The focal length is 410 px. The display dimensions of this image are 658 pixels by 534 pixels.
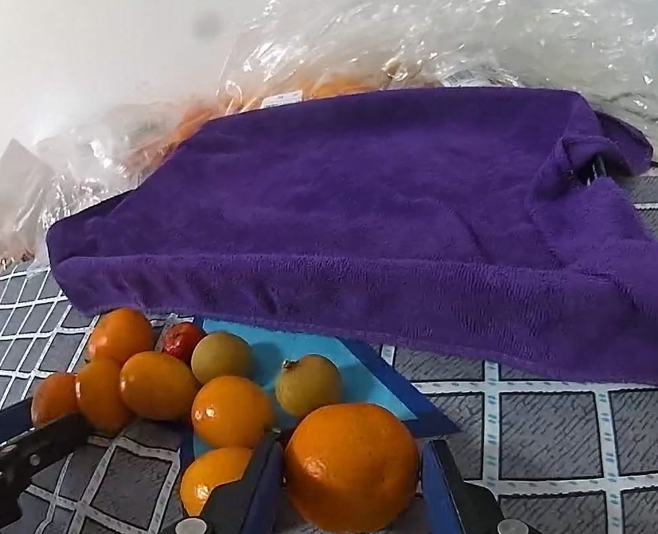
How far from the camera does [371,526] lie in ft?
0.310

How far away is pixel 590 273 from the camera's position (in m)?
0.119

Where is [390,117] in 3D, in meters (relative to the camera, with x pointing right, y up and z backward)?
(0.046, 0.119, -0.308)

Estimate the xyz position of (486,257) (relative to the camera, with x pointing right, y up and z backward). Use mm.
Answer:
(71, 6, -180)

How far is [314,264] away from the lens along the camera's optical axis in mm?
163

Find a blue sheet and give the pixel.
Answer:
(339, 362)

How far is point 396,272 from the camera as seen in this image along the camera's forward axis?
0.147m

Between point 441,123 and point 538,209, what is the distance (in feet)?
0.414

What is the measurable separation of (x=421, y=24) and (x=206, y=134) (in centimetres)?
22.6

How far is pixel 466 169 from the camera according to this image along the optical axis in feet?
0.809

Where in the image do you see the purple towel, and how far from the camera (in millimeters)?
[400,224], 216 millimeters

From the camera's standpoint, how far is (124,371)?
0.556 ft

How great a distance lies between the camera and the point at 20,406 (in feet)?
0.626

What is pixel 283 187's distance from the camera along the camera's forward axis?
0.295 metres

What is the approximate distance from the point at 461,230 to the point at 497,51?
21.3cm

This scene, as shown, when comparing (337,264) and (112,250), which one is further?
(112,250)

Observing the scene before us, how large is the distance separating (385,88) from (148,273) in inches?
10.30

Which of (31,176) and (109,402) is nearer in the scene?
(109,402)

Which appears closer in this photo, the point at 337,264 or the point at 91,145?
the point at 337,264
